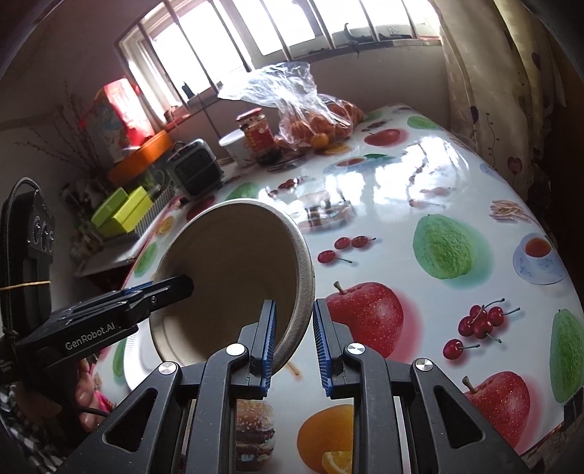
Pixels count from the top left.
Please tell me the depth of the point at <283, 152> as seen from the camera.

520 mm

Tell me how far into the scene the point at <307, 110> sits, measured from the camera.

449 mm

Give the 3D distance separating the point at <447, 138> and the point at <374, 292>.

349 mm

